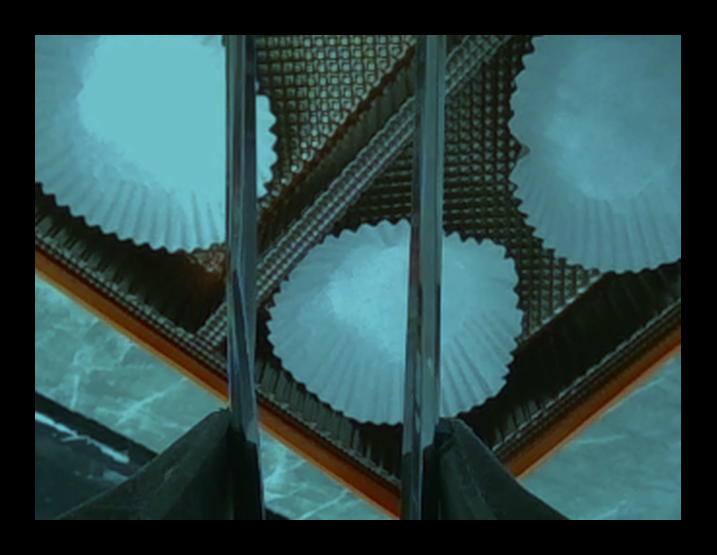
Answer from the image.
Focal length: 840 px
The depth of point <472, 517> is 94 mm.
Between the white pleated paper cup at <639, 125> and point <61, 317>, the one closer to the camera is the white pleated paper cup at <639, 125>.
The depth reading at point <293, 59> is 264 mm.
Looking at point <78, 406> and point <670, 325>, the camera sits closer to point <670, 325>.
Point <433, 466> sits 121 mm from the camera.
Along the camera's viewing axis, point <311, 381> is 295 mm out.
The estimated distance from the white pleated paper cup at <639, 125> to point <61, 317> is 223 mm.
